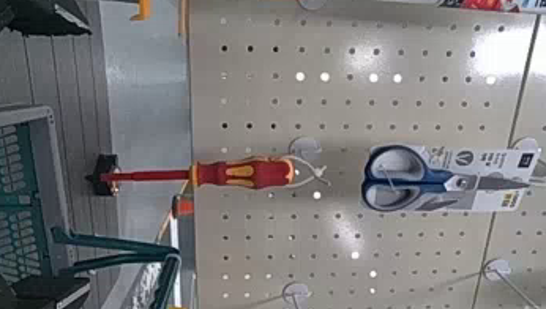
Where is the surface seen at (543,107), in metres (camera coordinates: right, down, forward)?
(0.332, -0.057, 0.440)

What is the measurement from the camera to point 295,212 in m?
0.438

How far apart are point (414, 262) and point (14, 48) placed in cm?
64.8

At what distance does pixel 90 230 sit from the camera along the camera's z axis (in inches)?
28.64

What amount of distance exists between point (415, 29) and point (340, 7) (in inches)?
3.60

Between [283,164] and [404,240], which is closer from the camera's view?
[283,164]

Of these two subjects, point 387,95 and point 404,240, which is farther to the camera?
point 404,240

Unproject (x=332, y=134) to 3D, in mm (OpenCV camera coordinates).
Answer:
(70, -24, 419)

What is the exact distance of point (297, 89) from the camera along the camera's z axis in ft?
1.317

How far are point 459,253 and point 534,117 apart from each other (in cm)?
19.8

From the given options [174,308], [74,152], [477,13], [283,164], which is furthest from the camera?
[74,152]

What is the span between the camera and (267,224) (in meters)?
0.438

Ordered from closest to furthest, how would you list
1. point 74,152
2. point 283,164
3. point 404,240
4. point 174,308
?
point 283,164 < point 174,308 < point 404,240 < point 74,152

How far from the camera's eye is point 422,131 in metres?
0.430

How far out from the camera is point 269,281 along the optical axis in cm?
45.9

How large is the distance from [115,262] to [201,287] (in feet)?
0.489

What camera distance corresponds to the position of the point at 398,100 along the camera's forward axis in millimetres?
418

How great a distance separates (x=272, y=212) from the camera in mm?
434

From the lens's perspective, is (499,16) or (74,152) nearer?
(499,16)

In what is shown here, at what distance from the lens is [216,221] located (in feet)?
1.410

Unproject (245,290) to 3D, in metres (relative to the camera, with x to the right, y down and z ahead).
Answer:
(-0.038, 0.186, 0.458)

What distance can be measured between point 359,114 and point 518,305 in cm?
38.4

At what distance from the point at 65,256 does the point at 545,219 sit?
59.5cm
